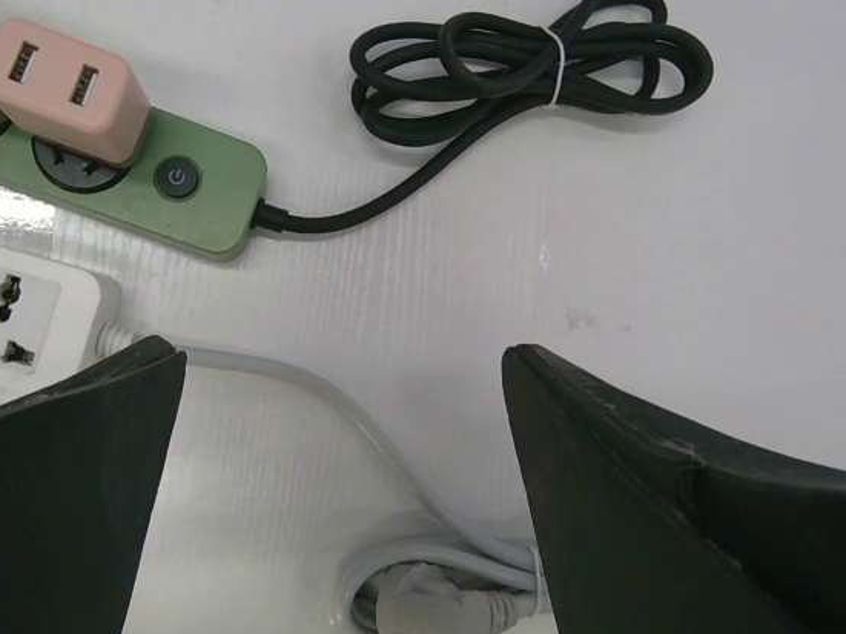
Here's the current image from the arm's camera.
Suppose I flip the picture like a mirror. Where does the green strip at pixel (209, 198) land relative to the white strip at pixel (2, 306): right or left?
left
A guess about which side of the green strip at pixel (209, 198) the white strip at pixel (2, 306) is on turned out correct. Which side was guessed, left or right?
left
